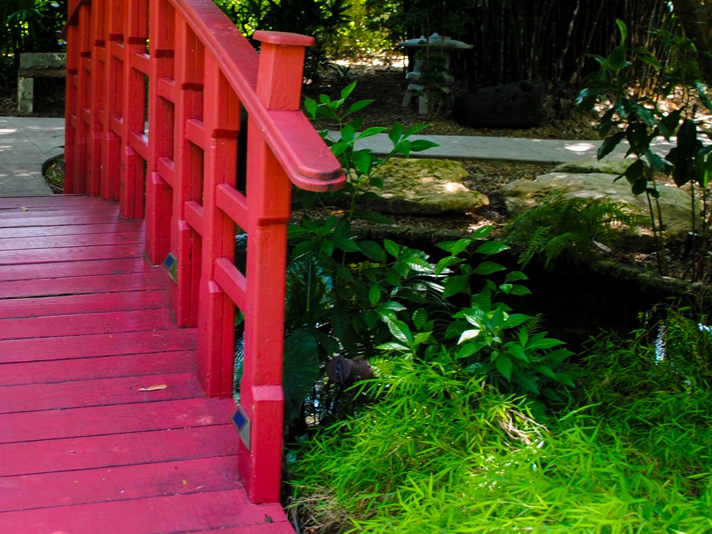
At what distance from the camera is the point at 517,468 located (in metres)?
2.34

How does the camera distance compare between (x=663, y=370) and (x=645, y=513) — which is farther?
(x=663, y=370)

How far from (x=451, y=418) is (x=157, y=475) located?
2.42 ft

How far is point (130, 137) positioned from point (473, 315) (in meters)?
1.40

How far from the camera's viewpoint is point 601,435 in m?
2.89

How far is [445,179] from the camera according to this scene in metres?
5.31

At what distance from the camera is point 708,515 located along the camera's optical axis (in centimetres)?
217

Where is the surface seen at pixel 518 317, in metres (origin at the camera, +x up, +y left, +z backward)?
(-0.14, -0.44, -3.02)

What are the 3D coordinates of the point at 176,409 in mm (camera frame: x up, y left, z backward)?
(-361, 458, -2691)

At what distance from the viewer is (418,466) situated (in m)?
2.52

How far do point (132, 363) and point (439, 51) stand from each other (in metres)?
5.18

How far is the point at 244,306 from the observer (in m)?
2.41

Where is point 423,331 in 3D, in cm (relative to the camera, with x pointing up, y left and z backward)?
(-19, -20, -321)

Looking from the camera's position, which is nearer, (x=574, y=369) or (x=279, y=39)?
(x=279, y=39)

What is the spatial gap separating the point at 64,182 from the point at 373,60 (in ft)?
22.0

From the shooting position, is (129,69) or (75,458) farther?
(129,69)

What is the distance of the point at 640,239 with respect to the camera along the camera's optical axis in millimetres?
4804

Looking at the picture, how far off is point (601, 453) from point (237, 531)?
0.82 m

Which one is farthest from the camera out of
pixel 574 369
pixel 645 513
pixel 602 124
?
pixel 602 124

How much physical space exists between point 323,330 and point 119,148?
131 centimetres

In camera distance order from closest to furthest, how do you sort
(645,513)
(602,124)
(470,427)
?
(645,513) → (470,427) → (602,124)

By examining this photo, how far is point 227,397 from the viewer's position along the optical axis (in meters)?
2.74

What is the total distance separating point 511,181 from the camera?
19.1 ft
